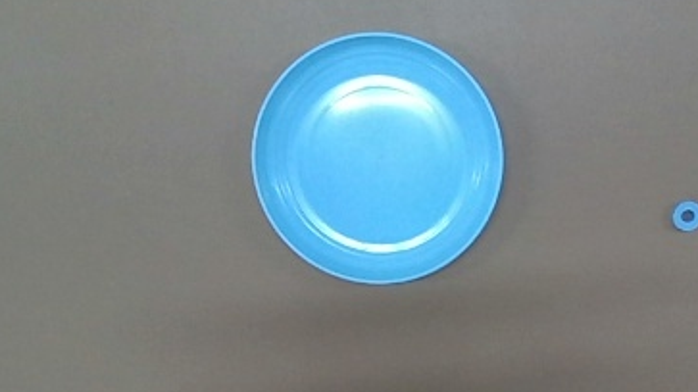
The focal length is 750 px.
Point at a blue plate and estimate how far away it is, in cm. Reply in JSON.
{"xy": [379, 154], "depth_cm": 60.4}
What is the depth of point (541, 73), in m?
0.600
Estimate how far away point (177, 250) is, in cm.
62.2
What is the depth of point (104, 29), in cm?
58.8
